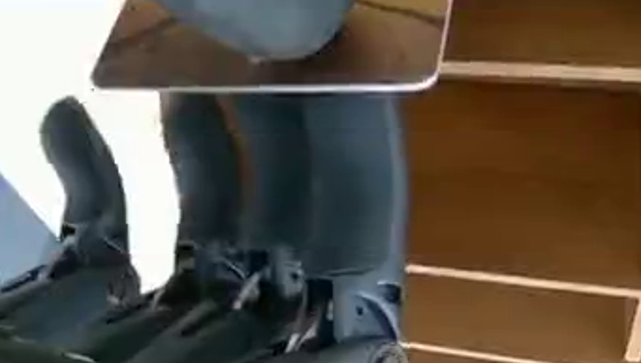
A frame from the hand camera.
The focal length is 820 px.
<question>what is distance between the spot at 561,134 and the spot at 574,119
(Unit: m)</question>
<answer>0.006 metres</answer>
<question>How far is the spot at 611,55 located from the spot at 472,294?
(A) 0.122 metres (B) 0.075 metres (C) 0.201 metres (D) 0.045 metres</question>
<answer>(B) 0.075 metres</answer>
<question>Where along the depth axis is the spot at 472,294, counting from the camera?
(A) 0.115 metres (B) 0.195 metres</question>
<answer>(B) 0.195 metres</answer>
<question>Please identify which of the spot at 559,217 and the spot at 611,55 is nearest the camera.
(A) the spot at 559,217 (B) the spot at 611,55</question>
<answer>(B) the spot at 611,55</answer>
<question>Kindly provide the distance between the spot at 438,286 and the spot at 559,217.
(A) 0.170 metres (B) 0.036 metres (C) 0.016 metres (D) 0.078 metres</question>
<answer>(B) 0.036 metres</answer>
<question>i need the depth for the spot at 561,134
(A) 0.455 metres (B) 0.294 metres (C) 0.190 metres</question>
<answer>(C) 0.190 metres</answer>
